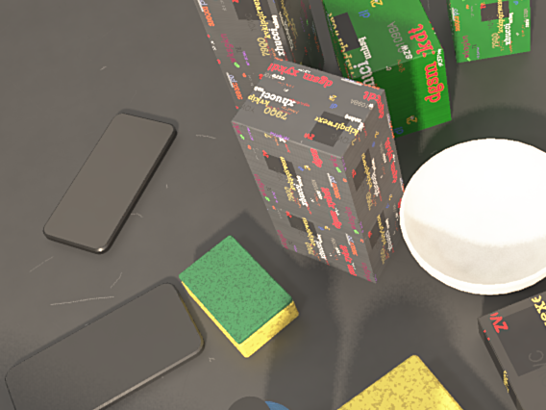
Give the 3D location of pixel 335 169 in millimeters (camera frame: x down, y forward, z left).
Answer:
(-24, 658, -43)

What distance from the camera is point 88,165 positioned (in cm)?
91.0

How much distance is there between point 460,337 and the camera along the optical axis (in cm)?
73.6

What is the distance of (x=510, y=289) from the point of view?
70.6cm

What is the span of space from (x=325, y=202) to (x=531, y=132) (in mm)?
231

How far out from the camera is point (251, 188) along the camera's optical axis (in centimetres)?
86.3

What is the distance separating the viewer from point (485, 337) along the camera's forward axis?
70.8cm

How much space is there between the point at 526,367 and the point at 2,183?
0.526 m

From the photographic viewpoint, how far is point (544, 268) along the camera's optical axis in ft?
2.401

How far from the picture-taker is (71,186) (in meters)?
0.901

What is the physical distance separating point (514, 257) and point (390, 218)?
0.342ft

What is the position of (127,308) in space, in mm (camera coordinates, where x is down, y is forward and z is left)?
(87, 811, 122)

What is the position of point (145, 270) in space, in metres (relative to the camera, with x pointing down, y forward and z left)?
(0.057, 0.838, 0.110)

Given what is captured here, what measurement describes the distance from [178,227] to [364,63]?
221mm

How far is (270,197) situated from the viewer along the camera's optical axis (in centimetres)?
75.1

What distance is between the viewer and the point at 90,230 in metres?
0.866
